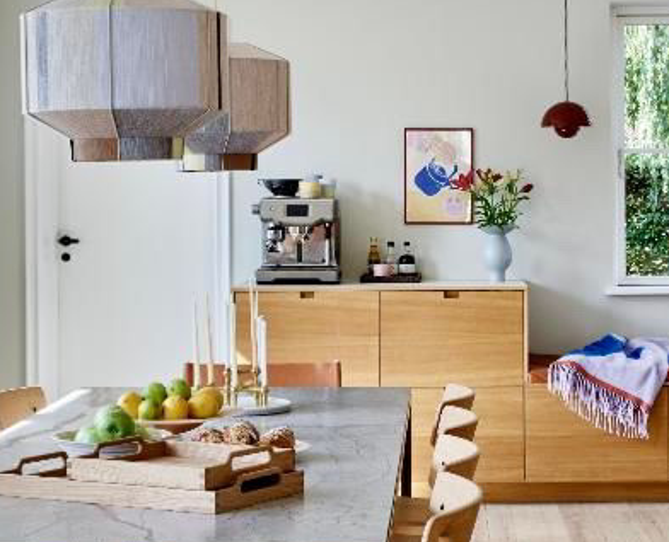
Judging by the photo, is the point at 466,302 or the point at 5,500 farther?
the point at 466,302

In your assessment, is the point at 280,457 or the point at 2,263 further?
the point at 2,263

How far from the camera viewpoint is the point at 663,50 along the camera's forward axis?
803 cm

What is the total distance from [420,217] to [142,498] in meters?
5.05

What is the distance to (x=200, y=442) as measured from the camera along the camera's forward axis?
131 inches

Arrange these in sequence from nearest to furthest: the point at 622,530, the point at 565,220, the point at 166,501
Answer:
the point at 166,501, the point at 622,530, the point at 565,220

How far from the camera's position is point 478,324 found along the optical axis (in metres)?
7.46

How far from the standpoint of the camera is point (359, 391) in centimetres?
498

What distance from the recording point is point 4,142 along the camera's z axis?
7994 millimetres

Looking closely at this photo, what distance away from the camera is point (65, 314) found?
8035mm

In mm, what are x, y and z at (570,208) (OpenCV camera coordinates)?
(1161, -306, 7935)

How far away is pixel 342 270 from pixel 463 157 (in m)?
0.81

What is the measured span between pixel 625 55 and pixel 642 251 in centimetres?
97

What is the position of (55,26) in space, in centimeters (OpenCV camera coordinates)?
(-50, -44, 301)

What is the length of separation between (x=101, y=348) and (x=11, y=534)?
17.4 ft

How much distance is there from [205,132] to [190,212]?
13.1 ft

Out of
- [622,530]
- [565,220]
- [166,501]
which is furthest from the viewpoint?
[565,220]

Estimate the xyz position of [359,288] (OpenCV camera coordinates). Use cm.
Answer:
(12, 8, 750)

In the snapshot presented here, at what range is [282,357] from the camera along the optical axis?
24.5 feet

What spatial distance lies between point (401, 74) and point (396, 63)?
5 cm

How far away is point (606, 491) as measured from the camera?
7443 millimetres

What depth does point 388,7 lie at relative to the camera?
794cm
